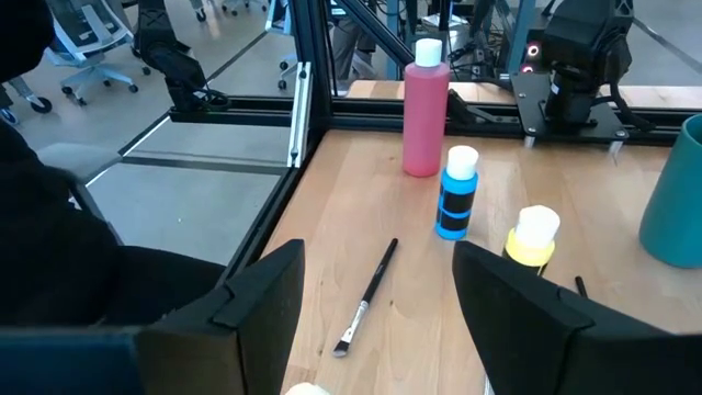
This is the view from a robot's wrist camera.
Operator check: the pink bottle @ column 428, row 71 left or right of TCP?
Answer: right
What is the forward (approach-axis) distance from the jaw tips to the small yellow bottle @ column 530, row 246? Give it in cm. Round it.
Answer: 14
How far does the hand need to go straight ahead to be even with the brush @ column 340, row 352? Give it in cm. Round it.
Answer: 13
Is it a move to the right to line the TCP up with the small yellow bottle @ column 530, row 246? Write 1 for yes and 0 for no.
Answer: 1
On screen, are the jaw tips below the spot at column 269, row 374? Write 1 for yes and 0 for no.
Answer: 0
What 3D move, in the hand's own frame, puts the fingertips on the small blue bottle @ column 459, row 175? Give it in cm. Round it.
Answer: 9 right, 4 down and 22 forward
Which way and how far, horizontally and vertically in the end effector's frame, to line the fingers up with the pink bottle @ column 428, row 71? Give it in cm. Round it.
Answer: 7 right and 5 up
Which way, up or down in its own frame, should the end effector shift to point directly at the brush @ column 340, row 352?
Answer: down
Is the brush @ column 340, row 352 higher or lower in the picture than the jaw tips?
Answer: lower
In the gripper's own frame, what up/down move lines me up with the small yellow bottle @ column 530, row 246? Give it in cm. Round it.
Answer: 7 down
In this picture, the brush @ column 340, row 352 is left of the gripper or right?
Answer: left
